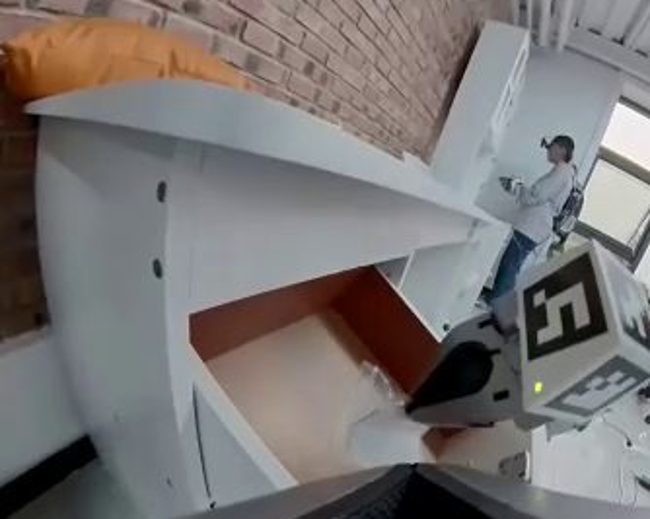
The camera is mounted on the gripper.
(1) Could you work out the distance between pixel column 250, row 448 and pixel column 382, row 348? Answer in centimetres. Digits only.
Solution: 29
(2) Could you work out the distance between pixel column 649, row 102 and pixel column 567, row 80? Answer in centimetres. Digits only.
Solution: 94
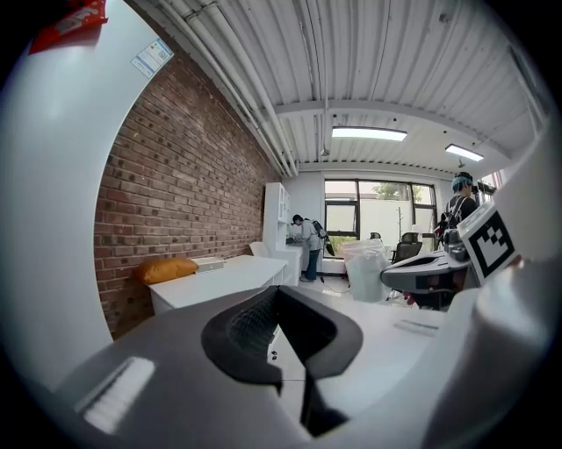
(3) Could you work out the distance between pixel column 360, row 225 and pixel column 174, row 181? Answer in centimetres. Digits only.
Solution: 387
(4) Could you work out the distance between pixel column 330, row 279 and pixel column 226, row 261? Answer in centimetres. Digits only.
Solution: 252
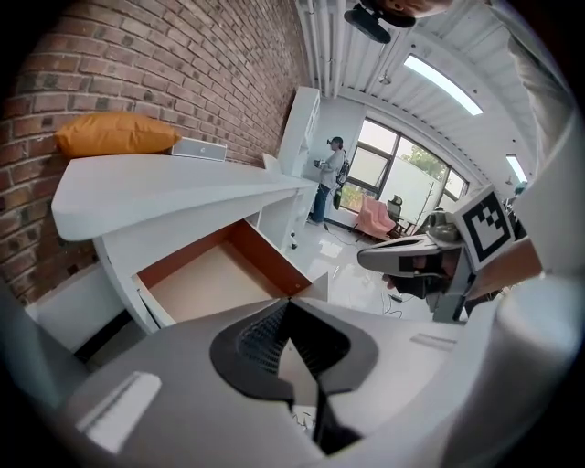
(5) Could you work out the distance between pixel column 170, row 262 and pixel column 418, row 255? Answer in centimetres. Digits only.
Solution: 38
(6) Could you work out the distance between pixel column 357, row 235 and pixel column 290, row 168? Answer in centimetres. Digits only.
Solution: 216
